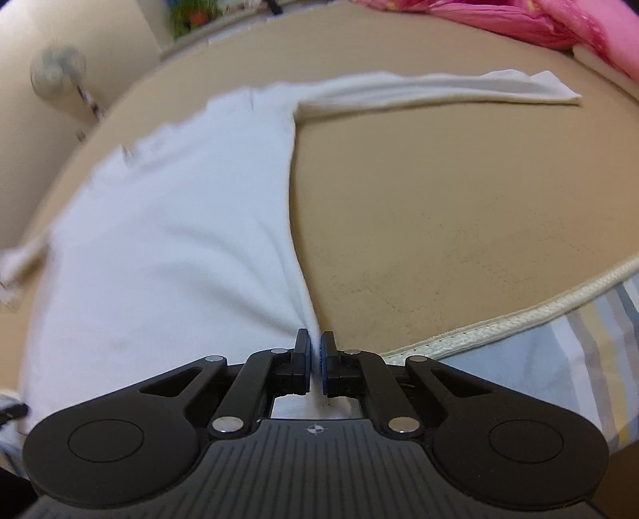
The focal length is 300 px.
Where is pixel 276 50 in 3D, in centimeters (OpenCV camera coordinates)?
(-11.0, -58.0, 63.3)

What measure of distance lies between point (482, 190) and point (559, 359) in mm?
162

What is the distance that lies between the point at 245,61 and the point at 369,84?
19.99 inches

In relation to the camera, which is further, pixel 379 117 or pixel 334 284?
pixel 379 117

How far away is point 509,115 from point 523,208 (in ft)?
0.567

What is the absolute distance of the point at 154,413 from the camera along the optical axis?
60 millimetres

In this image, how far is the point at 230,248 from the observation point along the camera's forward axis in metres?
0.237

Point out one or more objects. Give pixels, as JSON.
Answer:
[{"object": "standing fan", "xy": [57, 74]}, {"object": "potted plant", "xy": [191, 12]}, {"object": "pink quilt", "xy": [538, 20]}]

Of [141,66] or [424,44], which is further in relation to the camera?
[141,66]

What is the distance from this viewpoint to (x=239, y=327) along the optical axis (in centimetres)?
19.6

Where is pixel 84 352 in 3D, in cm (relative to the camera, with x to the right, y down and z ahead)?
(-23.6, 8.4, 22.5)

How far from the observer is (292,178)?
0.997 ft

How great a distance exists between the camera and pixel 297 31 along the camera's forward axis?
28.67 inches

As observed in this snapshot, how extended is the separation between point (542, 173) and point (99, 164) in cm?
85.6

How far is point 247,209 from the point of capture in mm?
259

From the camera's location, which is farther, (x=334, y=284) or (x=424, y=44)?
(x=424, y=44)

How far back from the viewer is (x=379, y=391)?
74mm

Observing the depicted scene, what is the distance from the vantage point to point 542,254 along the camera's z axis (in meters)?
0.191
